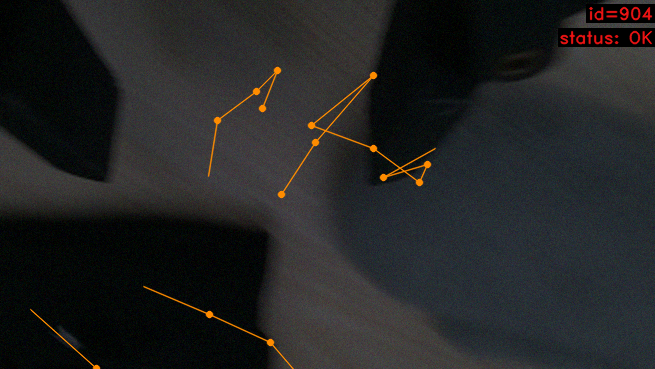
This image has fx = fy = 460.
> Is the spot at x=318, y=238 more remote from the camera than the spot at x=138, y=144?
Yep
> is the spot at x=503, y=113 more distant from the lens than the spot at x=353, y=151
Nope
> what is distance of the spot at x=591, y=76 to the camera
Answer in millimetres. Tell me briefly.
The depth is 141mm.
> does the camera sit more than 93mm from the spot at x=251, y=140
Yep
